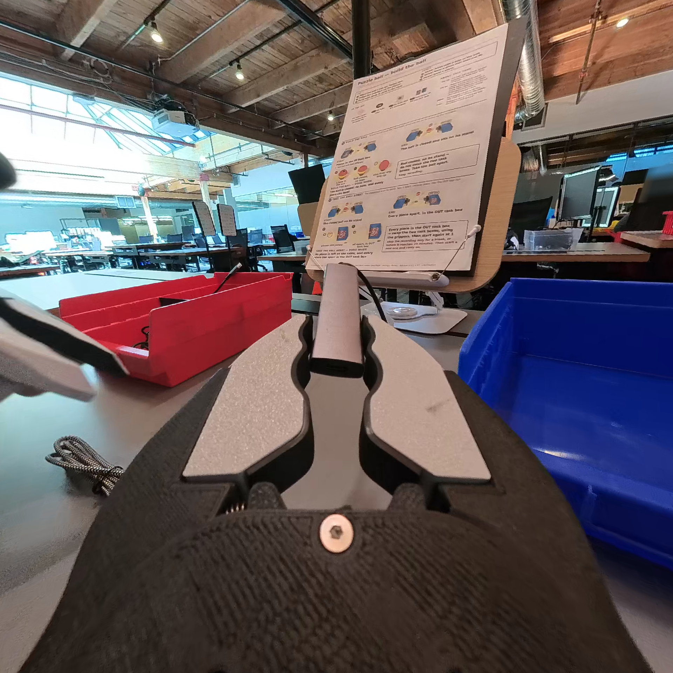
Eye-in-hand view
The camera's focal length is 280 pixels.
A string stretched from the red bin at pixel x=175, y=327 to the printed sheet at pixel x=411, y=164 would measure 446 millimeters.
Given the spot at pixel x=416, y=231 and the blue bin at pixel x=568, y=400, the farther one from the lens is the spot at pixel x=416, y=231.
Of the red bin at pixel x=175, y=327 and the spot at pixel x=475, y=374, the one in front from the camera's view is the spot at pixel x=475, y=374.
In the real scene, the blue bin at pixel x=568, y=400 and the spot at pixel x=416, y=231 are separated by 303 millimeters, point to point.
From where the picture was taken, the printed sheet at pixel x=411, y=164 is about 475 millimeters away.
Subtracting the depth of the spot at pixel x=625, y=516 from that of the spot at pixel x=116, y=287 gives 764 millimeters.
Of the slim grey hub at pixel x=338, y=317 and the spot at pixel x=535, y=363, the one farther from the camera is the spot at pixel x=535, y=363.
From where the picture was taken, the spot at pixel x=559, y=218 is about 2116 millimeters away.
